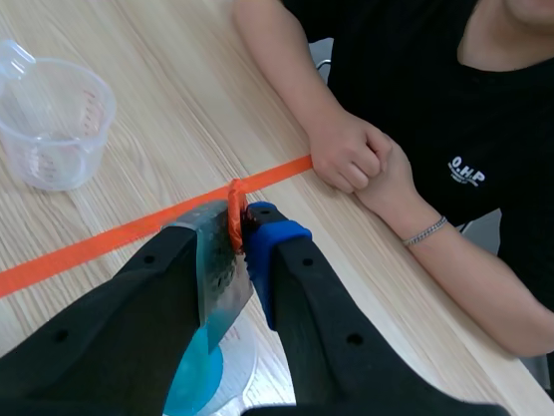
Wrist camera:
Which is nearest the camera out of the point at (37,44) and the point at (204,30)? the point at (37,44)
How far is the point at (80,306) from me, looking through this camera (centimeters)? approx. 7.1cm
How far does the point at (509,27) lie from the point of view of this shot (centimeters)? approx. 43.8cm
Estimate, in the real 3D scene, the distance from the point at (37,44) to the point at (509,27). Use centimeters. approx. 53.6cm
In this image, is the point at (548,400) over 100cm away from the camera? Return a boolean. false
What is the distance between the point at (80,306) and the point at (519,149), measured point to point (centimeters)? approx. 53.9cm
